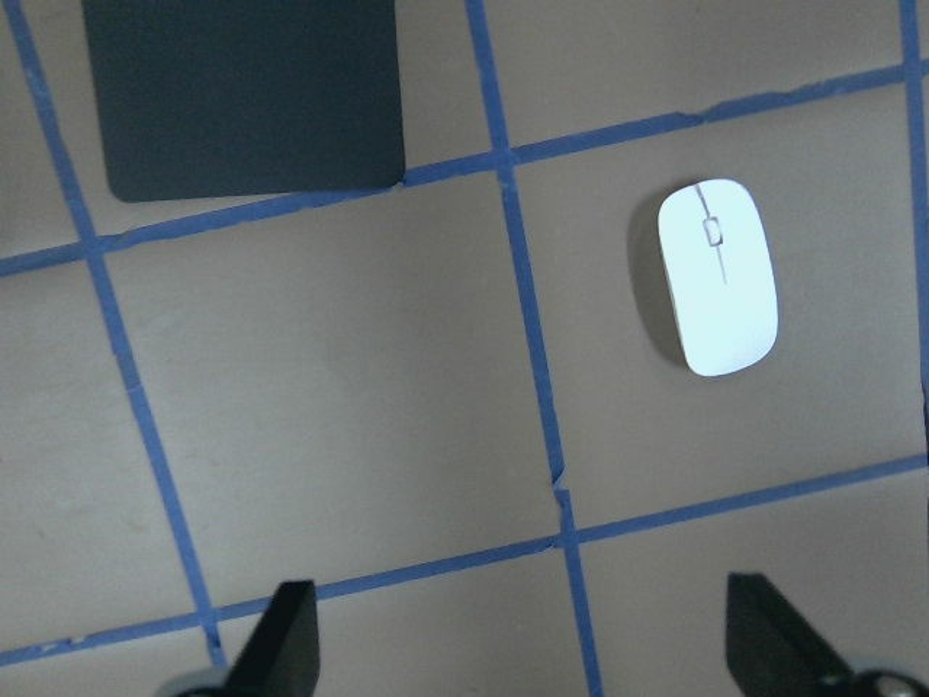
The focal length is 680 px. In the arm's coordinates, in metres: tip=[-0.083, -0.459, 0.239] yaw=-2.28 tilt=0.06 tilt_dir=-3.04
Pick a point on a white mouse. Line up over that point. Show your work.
White mouse: pixel (714, 246)
Spot straight below the gripper: (469, 381)
Offset right in the image ≈ 0.136 m
Offset up in the image ≈ 0.078 m
Image right, in the arm's axes = (cos(yaw), sin(yaw)) = (cos(-2.28), sin(-2.28)) = (-0.651, -0.759)
Image up, in the arm's axes = (-sin(yaw), cos(yaw)) = (0.759, -0.651)
Move = offset right × image right + offset up × image up = 0.136 × (-0.651, -0.759) + 0.078 × (0.759, -0.651) = (-0.029, -0.154) m
Goal = tip + move = (-0.083, -0.459) + (-0.029, -0.154) = (-0.112, -0.613) m
Distance to move = √((-0.029)² + (-0.154)²) = 0.157 m
Lined up before the move (within 0.02 m)? 0.157 ≥ 0.02, so no
